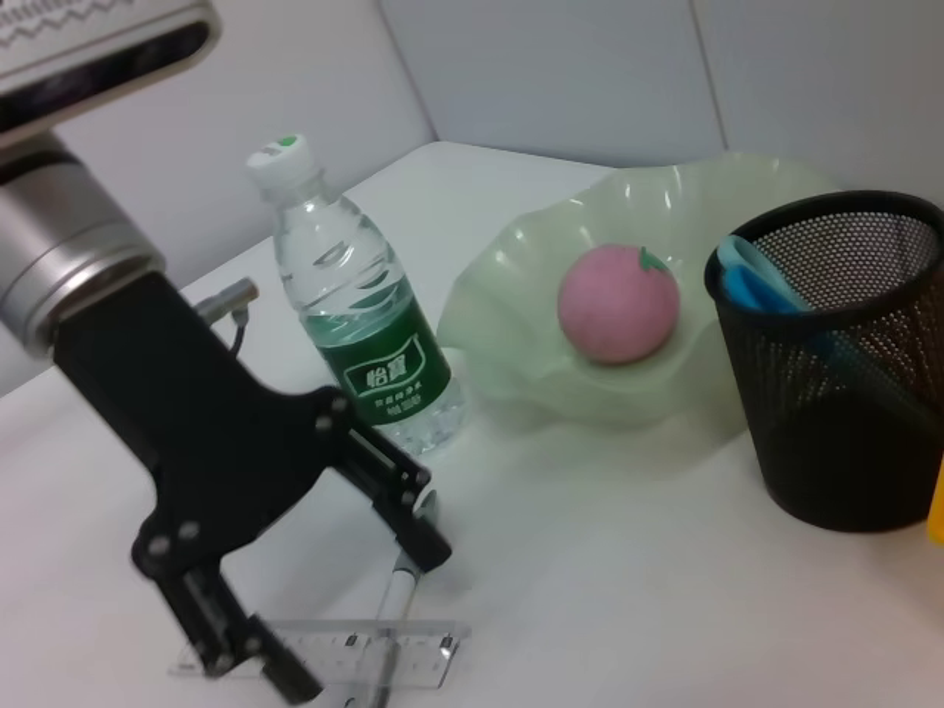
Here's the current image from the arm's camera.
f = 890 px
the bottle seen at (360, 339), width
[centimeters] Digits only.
5.8
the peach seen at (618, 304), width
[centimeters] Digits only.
6.4
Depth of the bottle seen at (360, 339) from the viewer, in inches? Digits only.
17.4
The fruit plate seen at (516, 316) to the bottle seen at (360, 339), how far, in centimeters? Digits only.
11.2
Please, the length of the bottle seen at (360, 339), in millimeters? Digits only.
177
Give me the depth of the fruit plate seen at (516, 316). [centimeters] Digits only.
51.8
